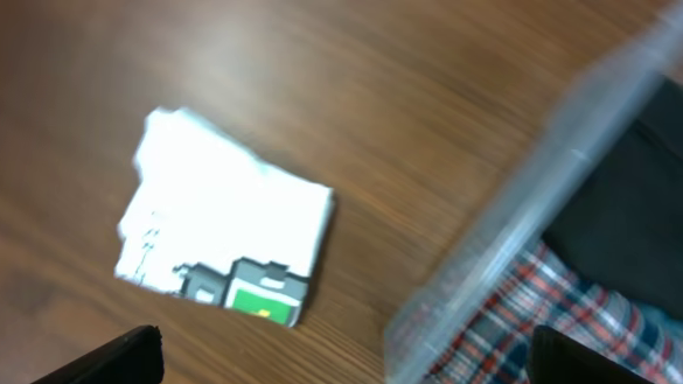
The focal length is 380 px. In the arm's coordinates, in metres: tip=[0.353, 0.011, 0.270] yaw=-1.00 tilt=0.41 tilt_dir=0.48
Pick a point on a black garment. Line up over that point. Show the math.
Black garment: pixel (633, 234)
Going straight down, the gripper lands at: (336, 230)
Offset right in the picture ≈ 0.227 m
Offset up in the picture ≈ 0.008 m
Picture right, in the arm's axes = (cos(yaw), sin(yaw)) = (cos(-1.00), sin(-1.00)) = (0.540, -0.841)
Picture up, in the arm's axes = (-sin(yaw), cos(yaw)) = (0.841, 0.540)
Move = offset right × picture right + offset up × picture up = 0.227 × (0.540, -0.841) + 0.008 × (0.841, 0.540) = (0.129, -0.187) m
Target = tip + move = (0.353, 0.011) + (0.129, -0.187) = (0.482, -0.176) m
Length of the move = √(0.129² + (-0.187)²) = 0.227 m
Already lined up (within 0.02 m)? 0.227 ≥ 0.02, so no
